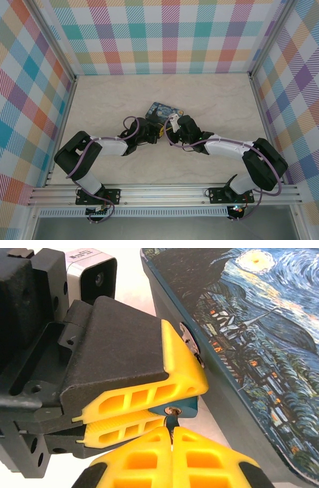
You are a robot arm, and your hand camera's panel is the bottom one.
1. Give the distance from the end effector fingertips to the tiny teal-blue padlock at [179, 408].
15 mm.
